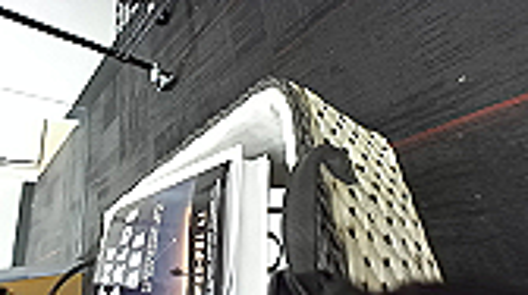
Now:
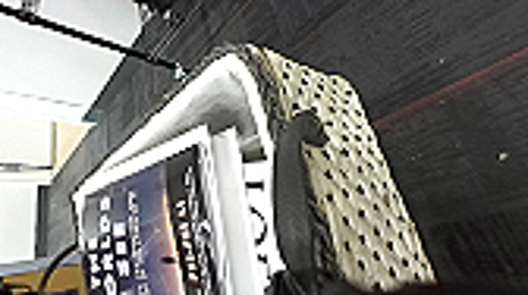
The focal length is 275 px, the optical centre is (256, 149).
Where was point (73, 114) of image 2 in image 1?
[55, 111]
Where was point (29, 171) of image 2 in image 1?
[15, 166]
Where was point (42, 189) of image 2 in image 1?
[28, 186]
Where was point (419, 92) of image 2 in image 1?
[428, 119]
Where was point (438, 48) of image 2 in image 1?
[457, 63]
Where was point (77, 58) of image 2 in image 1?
[55, 51]
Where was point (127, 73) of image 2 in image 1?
[109, 73]
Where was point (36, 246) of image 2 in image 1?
[14, 248]
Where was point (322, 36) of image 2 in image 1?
[312, 40]
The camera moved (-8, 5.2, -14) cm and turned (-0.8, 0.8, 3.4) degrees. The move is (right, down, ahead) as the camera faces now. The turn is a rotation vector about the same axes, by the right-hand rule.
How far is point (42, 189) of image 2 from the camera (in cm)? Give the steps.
Match in image 1: (28, 186)
Lens distortion: small
With the camera's turn undone = (28, 186) rotated by (0.8, -0.8, -3.4) degrees = (24, 196)
Shift in x = 24 − 42 = -18 px
Pixels from centre = 24 − 256 = -232 px
Depth = (focal length × move right − pixels from centre × move ahead) ÷ shift = (275 × (-8) − (-232) × (-14)) ÷ (-18) = (-2200 − 3248) ÷ (-18) = -5448 ÷ (-18) = 302.7 cm
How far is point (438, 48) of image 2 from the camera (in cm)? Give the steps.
Match in image 1: (457, 63)
Lens distortion: small
With the camera's turn undone = (457, 63) rotated by (0.8, -0.8, -3.4) degrees = (447, 48)
Shift in x = 447 − 438 = 9 px, too small to triangulate
Depth by eye ≈ 57.4 cm
